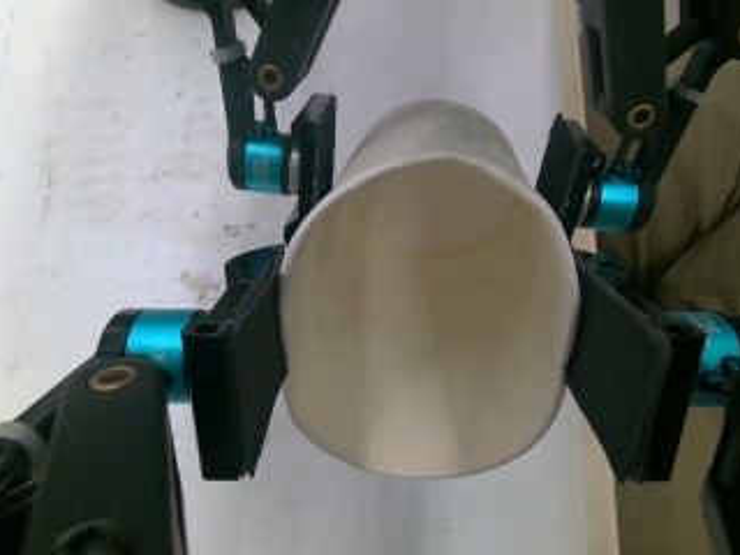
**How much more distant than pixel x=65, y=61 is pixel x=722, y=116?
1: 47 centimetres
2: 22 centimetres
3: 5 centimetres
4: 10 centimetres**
3

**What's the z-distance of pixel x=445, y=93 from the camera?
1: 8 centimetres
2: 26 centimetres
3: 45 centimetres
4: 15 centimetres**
2

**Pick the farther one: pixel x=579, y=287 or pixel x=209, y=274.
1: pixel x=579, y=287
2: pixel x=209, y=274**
2

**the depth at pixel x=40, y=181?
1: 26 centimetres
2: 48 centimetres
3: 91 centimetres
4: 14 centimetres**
1

